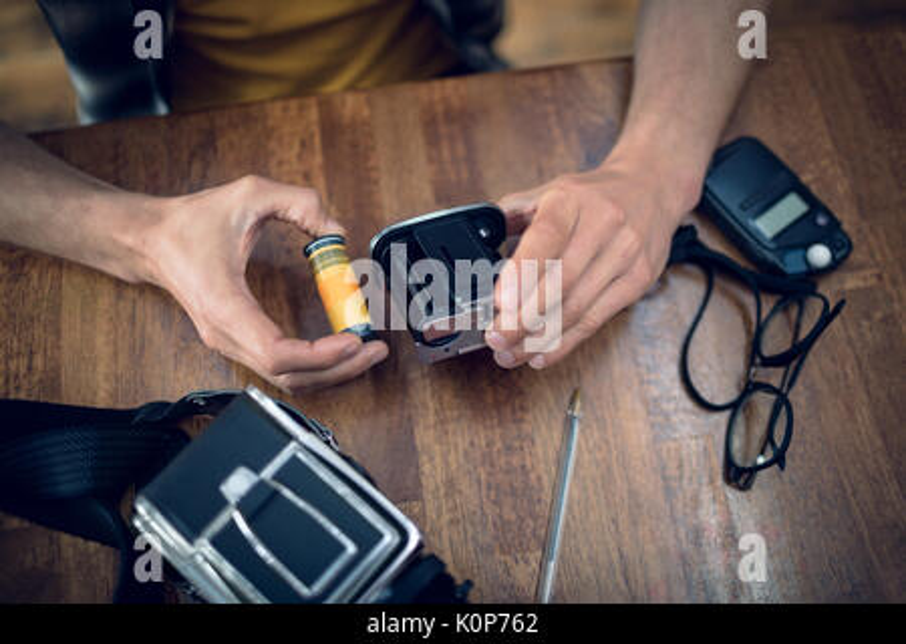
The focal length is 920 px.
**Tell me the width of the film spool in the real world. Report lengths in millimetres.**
about 23 mm

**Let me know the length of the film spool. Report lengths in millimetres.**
about 63 mm

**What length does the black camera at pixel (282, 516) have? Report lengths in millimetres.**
about 149 mm

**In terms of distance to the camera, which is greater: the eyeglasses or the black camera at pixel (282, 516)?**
the eyeglasses

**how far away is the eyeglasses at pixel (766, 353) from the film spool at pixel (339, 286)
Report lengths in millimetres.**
about 259 mm

